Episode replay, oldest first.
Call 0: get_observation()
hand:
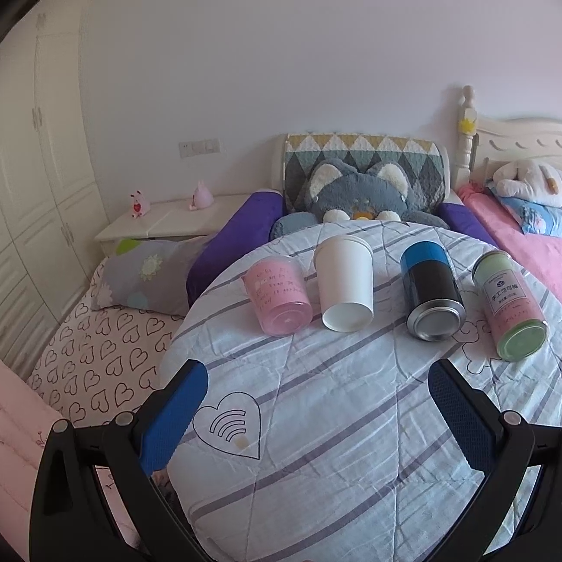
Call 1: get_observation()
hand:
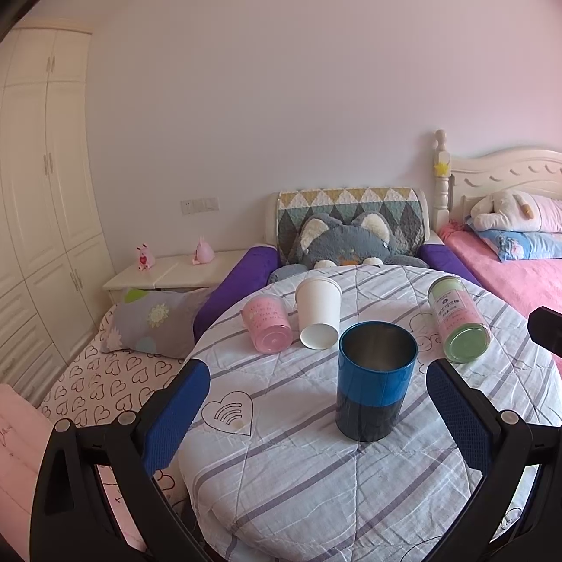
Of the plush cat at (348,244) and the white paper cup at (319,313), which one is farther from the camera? the plush cat
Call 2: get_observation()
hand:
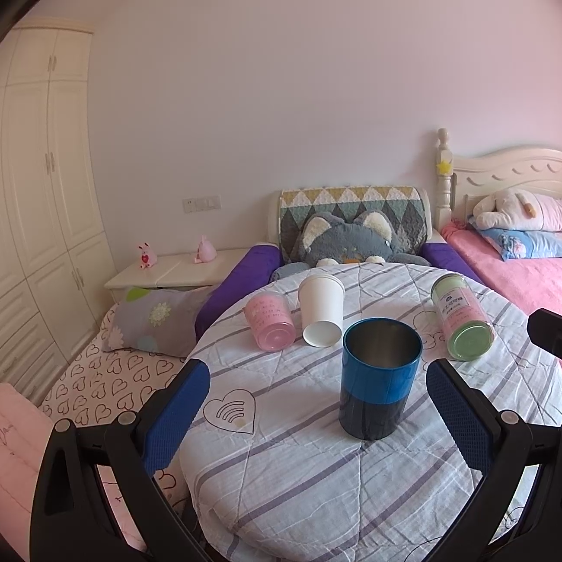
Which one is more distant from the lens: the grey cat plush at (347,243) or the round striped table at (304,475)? the grey cat plush
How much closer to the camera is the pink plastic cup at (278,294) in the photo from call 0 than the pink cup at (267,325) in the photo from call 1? 81 mm
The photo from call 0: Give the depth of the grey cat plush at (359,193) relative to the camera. around 883 mm
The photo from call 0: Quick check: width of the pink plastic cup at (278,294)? around 58 mm
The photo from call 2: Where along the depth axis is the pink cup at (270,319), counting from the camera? around 340 mm
